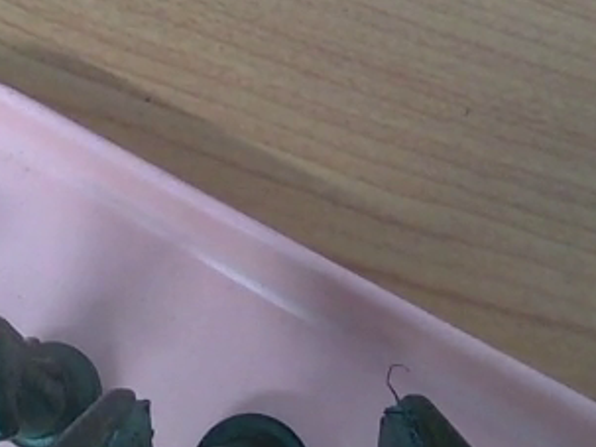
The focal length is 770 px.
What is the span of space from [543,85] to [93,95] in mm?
86

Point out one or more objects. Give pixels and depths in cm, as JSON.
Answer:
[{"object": "knight", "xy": [20, 381], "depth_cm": 11.3}]

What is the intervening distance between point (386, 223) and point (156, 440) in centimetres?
5.4

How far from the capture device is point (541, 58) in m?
0.143

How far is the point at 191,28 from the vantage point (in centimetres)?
15.1

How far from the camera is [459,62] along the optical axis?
145 mm

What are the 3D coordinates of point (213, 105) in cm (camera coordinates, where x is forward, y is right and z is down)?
(14.7, -1.6, -2.3)

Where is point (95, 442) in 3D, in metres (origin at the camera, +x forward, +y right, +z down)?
(0.078, -0.020, 0.022)

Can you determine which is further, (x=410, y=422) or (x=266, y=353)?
(x=266, y=353)

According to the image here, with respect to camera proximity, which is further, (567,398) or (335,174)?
(335,174)

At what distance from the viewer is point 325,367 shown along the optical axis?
12.9 centimetres

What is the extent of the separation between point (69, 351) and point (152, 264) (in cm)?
2.0

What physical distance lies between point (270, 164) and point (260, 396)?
0.042 meters

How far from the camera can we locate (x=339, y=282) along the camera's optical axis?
124mm

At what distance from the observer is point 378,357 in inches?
5.06

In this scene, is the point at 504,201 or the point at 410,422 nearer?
the point at 410,422

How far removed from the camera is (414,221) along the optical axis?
13.8 centimetres

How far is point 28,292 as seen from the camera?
0.137m
